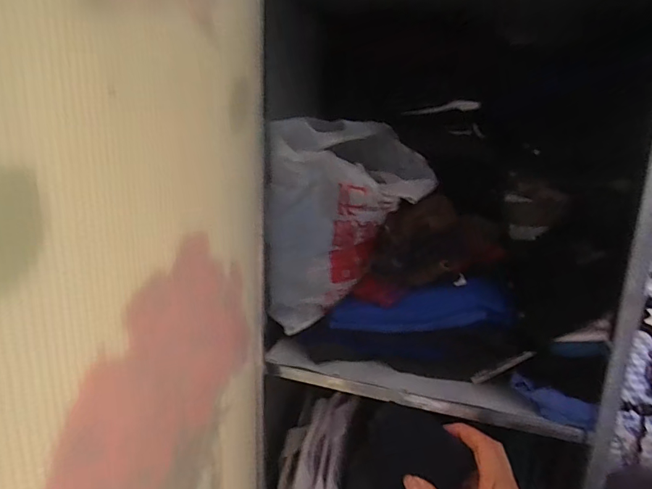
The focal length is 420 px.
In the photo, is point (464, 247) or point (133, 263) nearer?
point (133, 263)

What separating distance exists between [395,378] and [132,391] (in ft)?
1.306

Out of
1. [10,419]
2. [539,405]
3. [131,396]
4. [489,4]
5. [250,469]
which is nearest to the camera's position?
[10,419]

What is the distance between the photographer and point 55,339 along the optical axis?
0.225 metres

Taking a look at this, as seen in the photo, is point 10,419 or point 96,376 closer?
point 10,419

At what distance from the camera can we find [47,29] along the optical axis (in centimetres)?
20.0

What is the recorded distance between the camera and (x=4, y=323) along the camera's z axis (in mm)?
194

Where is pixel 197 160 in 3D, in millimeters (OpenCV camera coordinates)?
(-108, -71, 356)

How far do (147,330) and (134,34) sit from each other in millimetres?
197

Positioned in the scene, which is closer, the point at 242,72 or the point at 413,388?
the point at 242,72

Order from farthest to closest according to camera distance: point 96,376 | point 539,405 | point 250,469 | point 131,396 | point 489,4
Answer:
1. point 489,4
2. point 250,469
3. point 539,405
4. point 131,396
5. point 96,376

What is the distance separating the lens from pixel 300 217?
1.864 feet

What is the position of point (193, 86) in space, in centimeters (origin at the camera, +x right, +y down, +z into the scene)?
(-10.6, -12.6, 33.7)

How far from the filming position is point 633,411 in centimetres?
138.0

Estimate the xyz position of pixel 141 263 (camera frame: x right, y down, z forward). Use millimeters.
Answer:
(-127, 13, 290)

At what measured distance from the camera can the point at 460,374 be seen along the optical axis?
57.3 centimetres

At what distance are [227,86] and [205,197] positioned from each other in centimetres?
11.0

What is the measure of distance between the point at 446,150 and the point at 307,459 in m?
0.571

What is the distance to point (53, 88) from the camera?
20.7 centimetres

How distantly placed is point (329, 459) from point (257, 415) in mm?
189

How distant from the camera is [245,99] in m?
0.439

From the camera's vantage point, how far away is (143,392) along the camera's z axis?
1.009 ft

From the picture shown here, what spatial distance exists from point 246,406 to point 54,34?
18.21 inches
